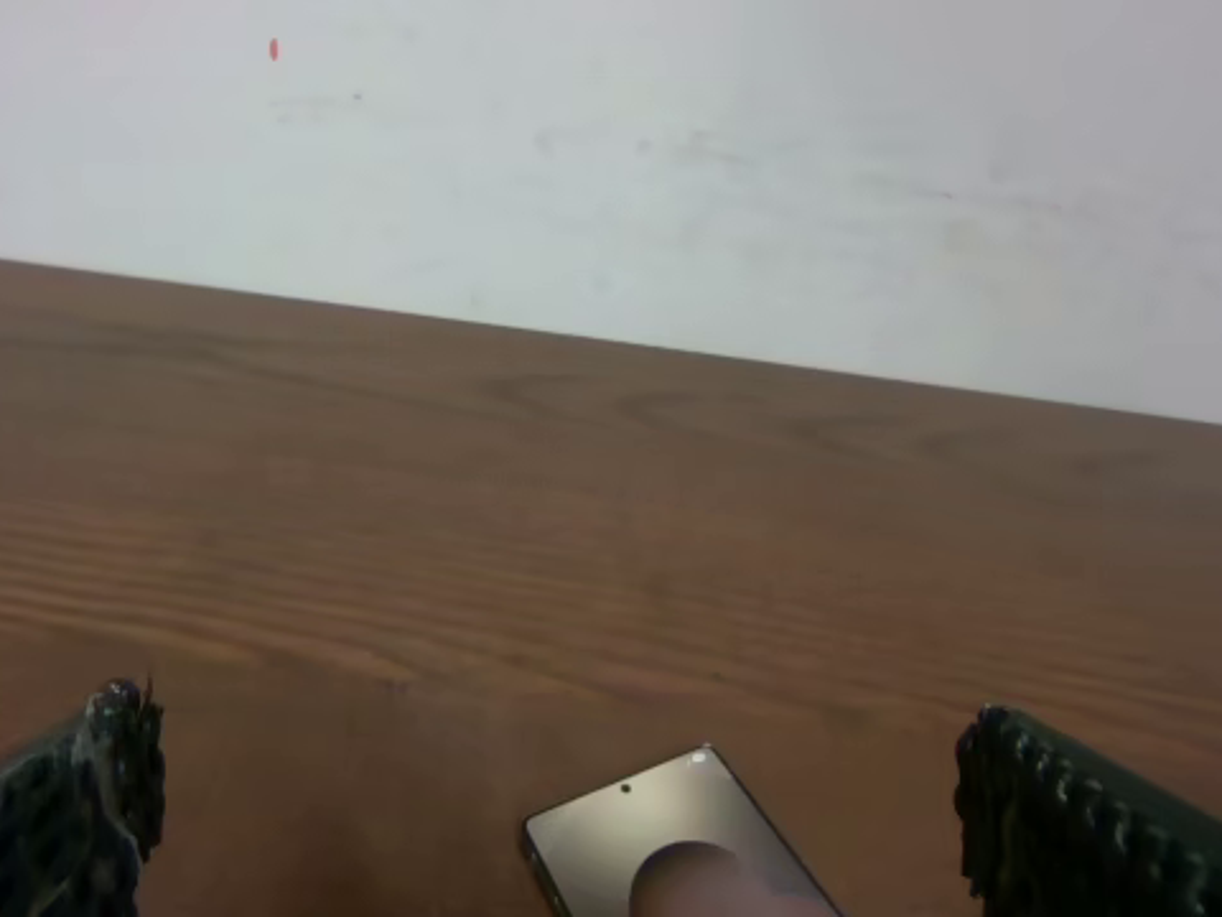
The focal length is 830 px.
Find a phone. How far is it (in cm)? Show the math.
Location: (660, 849)
Endpoints: (523, 831), (777, 831)
Size in the image = 777 - 523 = 254 px
True size ≈ 8.3 cm
Distance from the camera = focal length × true size / size in the image = 830 × 8.3 / 254 = 27.1 cm
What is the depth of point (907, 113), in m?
0.549
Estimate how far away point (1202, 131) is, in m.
0.556
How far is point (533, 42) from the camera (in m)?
0.527
